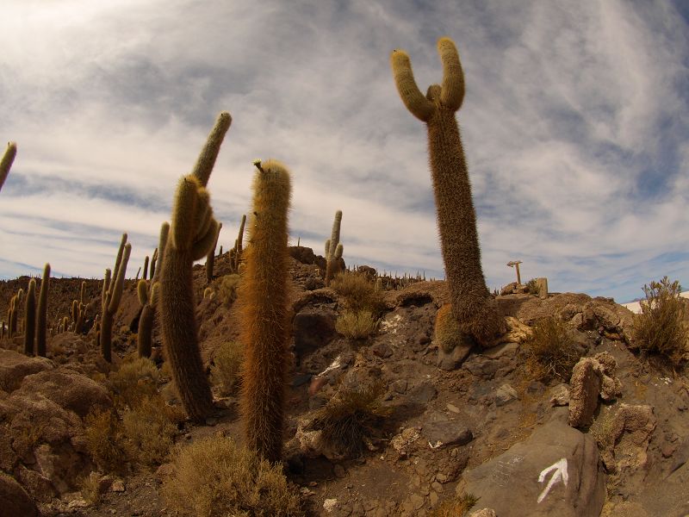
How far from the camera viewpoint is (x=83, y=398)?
984 cm

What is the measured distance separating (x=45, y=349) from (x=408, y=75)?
14.4 meters

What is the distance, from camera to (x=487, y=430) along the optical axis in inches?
287

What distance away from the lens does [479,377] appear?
335 inches

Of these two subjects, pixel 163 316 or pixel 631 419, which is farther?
pixel 163 316

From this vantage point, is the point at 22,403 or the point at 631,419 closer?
the point at 631,419

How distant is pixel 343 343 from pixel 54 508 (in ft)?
19.7

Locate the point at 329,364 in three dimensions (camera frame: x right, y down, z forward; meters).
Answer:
(-0.33, 2.34, 10.73)

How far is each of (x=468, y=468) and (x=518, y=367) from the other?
229 centimetres

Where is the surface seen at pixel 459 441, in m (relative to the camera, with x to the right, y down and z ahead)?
(1.70, 2.70, 7.15)

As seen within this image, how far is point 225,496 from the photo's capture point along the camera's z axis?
616 centimetres

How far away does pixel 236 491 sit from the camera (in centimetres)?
618

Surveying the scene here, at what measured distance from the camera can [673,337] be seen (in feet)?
22.7

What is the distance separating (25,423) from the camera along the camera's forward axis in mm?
8250

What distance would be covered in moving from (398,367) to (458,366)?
1255 millimetres

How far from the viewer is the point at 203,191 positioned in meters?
10.4

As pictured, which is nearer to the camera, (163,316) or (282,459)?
(282,459)

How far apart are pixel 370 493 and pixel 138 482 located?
3952 millimetres

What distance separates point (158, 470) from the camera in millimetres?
8039

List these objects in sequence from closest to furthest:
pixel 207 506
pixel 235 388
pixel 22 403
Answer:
pixel 207 506
pixel 22 403
pixel 235 388

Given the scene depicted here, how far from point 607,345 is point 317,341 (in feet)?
19.9

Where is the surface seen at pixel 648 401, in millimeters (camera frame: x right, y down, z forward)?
(4102, 1926, 6547)

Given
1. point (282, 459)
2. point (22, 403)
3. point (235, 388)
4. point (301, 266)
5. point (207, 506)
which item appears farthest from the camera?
point (301, 266)
